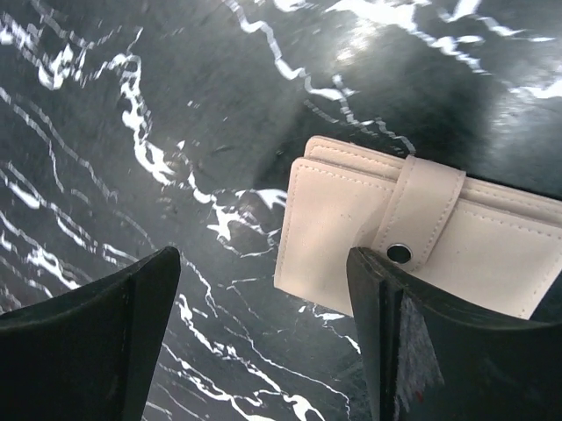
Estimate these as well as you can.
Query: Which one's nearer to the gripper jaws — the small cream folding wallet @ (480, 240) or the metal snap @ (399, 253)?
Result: The metal snap.
